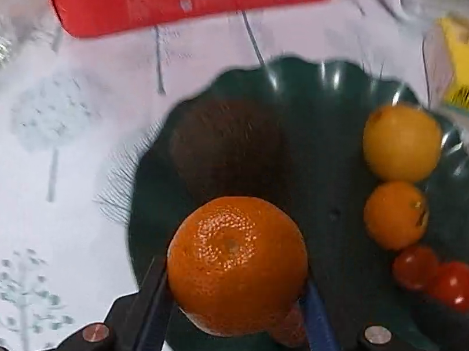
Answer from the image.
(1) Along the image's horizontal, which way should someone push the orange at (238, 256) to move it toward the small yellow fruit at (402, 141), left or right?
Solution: right
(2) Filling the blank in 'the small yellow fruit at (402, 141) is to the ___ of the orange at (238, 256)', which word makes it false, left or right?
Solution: left
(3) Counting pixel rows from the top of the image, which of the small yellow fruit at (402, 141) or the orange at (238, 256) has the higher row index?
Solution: the orange
